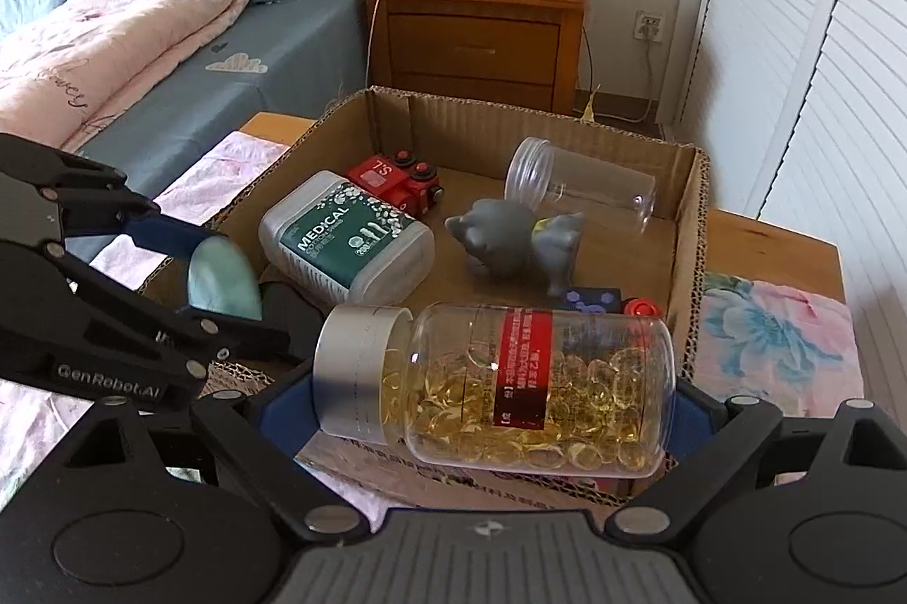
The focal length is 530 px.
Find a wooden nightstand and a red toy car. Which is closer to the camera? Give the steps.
Wooden nightstand: at (480, 32), depth ~ 104.9 cm
Red toy car: at (402, 181), depth ~ 33.8 cm
Depths: 33.8 < 104.9
Answer: red toy car
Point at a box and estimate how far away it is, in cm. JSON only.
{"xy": [469, 139], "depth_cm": 37.7}
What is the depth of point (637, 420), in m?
0.11
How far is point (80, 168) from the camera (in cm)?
18.2
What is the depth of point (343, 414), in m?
0.12
